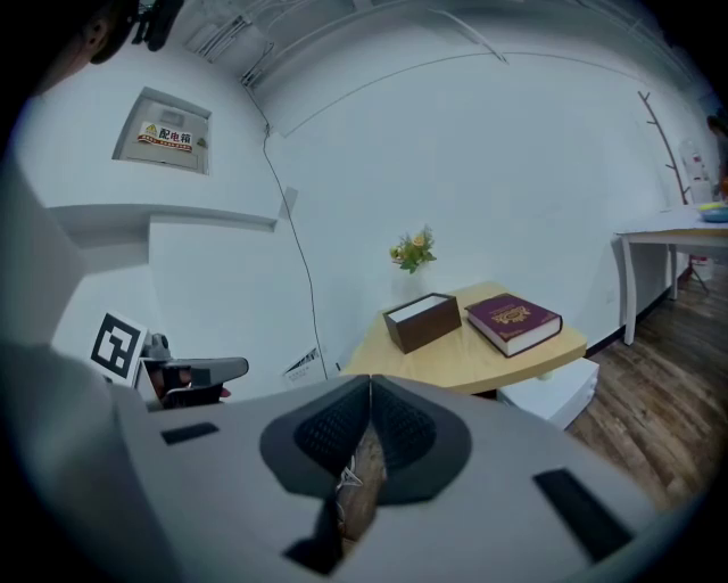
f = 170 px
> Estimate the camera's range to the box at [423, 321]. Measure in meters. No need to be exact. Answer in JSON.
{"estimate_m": 0.44}
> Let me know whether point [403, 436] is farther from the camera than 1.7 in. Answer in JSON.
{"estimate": true}
